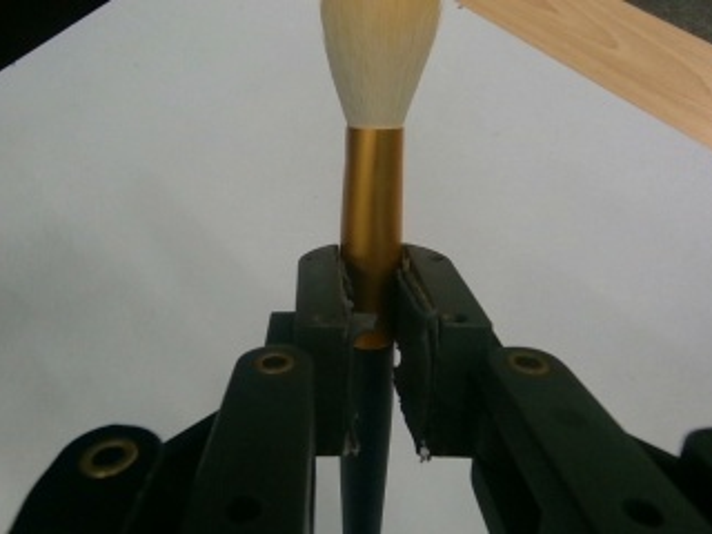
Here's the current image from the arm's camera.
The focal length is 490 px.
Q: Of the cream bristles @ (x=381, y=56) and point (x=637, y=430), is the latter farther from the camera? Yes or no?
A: Yes
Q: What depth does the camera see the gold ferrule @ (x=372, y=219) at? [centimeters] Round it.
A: 9cm
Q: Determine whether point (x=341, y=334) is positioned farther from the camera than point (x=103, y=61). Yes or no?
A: No
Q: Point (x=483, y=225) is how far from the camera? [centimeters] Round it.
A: 26cm
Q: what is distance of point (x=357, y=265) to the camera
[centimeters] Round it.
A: 9cm
